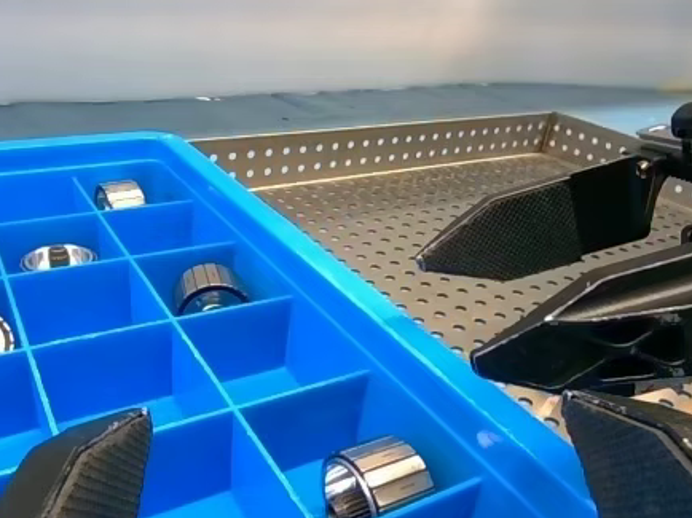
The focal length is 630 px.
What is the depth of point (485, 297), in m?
0.372
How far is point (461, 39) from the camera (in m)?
0.785
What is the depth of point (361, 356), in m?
0.224
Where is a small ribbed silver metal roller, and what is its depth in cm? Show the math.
Position in the image: (209, 284)
Opposite edges: (173, 294), (237, 280)
Apparent span = √((237 - 173)² + (294 - 280)²) = 66 px
Real span ≈ 2.9 cm
Depth = focal length · real span / apparent span = 630 · 2.9 / 66 = 27.7 cm
